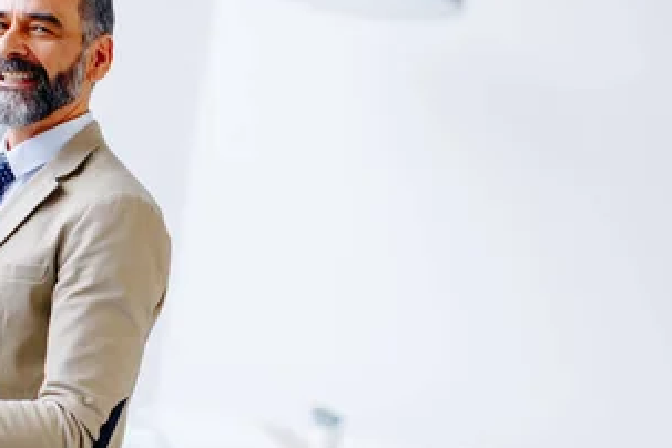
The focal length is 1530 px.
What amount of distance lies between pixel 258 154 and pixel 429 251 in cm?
114

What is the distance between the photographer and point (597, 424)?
349 inches

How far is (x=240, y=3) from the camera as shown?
8942 millimetres

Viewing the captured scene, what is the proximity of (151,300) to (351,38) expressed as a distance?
6.95 m

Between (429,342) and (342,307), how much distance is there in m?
0.54

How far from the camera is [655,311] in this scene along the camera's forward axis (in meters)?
8.86

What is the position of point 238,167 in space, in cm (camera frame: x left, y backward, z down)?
(57, -894, -33)

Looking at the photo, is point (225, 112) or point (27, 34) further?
point (225, 112)

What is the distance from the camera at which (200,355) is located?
8.99 m

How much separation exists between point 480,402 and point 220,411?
1495 millimetres

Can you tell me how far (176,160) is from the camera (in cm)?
916

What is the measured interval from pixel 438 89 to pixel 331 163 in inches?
29.3

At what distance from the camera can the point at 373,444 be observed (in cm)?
789

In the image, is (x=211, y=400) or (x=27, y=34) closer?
(x=27, y=34)

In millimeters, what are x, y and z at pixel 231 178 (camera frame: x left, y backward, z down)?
(609, -8945, -265)

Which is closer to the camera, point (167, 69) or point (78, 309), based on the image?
point (78, 309)

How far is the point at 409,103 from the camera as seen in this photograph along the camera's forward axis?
8.89 meters

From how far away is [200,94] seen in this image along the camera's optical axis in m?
9.06

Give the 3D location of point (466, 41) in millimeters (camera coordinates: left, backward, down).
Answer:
(-754, -8886, -1057)

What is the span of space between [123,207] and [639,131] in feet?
23.3

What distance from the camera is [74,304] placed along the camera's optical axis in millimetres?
1962
